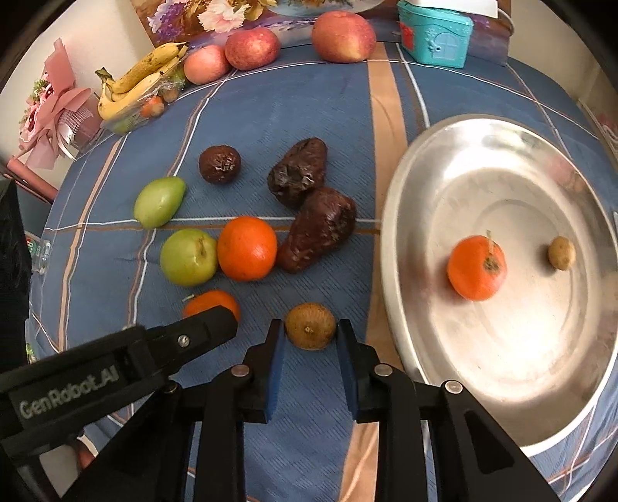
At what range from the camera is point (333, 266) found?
140mm

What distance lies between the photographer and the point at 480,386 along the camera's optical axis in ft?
0.323

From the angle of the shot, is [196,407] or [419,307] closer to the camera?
[196,407]

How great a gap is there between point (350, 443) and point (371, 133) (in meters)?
0.210

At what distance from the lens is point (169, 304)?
0.521ft

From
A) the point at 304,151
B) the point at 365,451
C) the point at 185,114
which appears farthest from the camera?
the point at 185,114

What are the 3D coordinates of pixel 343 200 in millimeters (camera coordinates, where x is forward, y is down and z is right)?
(122, -34, 19)

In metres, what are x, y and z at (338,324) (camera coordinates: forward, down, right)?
(0.116, 0.030, 0.015)

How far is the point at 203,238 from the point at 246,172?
7.2cm

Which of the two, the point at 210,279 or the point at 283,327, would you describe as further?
the point at 210,279

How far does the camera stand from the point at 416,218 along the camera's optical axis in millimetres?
123

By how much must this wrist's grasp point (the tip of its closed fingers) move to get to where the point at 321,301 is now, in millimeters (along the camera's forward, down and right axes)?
(7, -15, 7)

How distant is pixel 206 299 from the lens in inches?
4.99

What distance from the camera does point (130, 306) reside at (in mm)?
169

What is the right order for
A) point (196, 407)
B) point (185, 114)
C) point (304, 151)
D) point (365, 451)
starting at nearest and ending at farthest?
point (196, 407) → point (365, 451) → point (304, 151) → point (185, 114)

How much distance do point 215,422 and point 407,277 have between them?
0.338 ft

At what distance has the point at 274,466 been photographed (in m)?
0.110

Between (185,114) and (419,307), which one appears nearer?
(419,307)

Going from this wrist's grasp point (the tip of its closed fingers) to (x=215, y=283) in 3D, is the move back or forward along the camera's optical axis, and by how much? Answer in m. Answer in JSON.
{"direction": "forward", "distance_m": 0.025}

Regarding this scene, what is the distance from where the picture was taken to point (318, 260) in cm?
14.3

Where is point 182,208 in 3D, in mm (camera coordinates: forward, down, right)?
(182, -49, -109)

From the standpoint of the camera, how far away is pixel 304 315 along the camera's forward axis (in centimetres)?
11.2

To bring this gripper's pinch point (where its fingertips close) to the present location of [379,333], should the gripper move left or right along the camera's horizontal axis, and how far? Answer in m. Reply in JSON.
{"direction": "right", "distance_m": 0.039}

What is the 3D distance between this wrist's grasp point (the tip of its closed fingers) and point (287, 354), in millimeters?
20

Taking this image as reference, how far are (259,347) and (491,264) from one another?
11.6 centimetres

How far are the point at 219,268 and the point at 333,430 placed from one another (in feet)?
0.421

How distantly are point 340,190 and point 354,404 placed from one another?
0.128 meters
